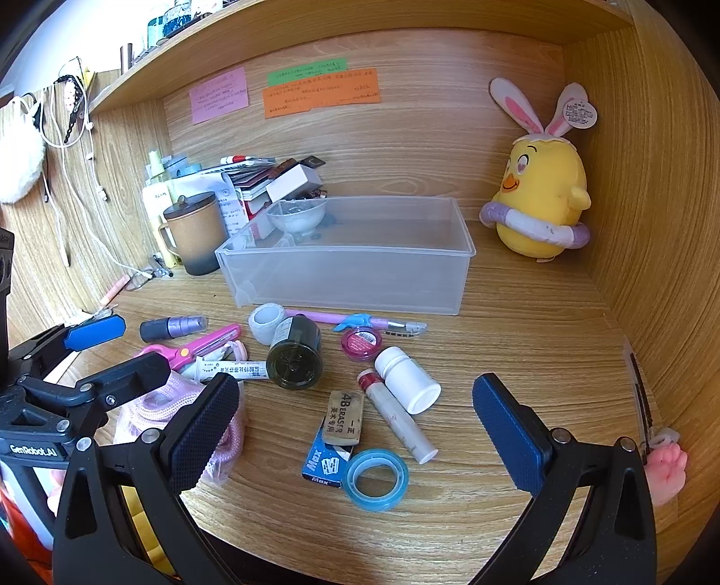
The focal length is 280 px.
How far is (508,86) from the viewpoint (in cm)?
27.1

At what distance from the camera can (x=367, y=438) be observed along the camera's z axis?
17.5 cm

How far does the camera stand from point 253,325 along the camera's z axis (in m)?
0.250

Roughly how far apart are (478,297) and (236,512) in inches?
11.81

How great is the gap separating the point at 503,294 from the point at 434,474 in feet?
0.713

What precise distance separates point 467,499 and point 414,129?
18.63 inches

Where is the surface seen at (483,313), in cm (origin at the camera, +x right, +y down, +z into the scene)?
(13.3, 1.5, 26.4)

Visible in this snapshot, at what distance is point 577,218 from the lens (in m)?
0.256

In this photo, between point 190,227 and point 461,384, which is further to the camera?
point 190,227

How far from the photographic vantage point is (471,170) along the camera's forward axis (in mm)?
398

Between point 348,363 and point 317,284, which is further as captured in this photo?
point 317,284

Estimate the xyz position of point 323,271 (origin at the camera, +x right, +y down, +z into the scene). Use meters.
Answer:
(-0.029, -0.026, 0.263)

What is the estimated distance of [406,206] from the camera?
0.357 metres

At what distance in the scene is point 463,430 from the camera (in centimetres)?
17.0

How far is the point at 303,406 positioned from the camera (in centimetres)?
20.2

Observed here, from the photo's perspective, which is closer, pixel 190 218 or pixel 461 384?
pixel 461 384

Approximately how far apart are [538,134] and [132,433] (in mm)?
549
